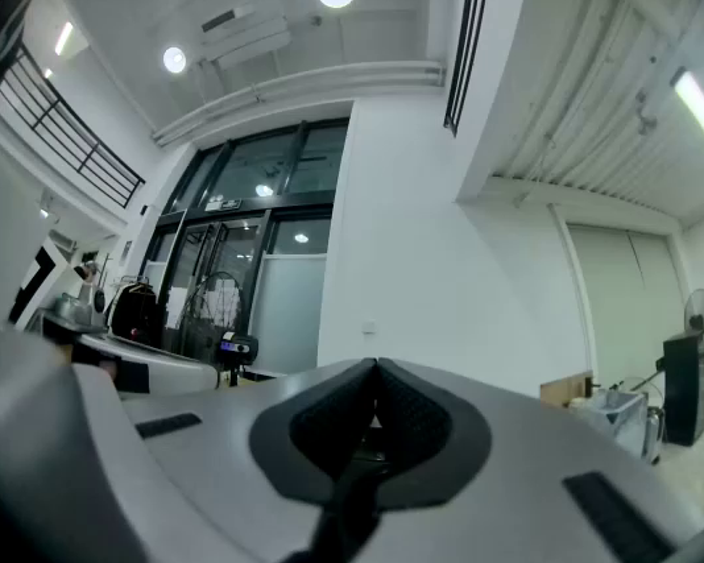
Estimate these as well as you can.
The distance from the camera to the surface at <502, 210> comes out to 1.49m.
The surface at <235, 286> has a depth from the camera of 2.12m.
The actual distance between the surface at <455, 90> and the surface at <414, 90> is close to 1.07m.
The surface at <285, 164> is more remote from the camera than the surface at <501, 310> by 1.23m.
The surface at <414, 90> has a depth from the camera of 2.16m.
